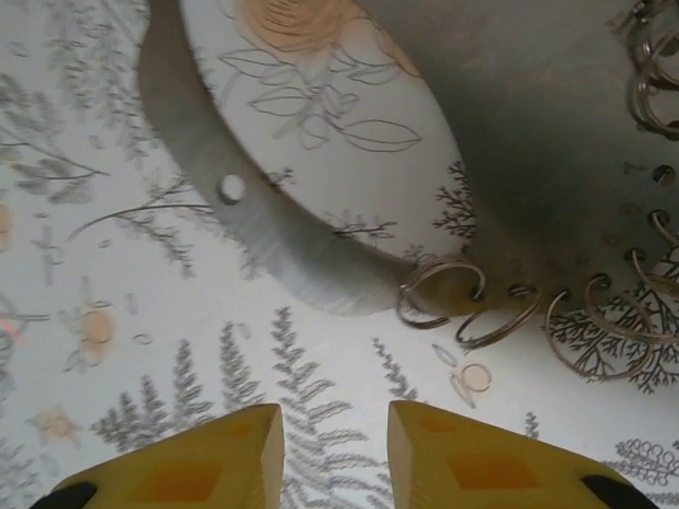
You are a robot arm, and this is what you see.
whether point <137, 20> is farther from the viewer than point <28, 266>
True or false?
False

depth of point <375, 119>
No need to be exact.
130mm

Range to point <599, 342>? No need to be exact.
120mm

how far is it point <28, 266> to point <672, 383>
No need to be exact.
202mm

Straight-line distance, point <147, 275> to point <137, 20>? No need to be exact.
81mm

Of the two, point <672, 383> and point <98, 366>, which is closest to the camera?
Point <672, 383>

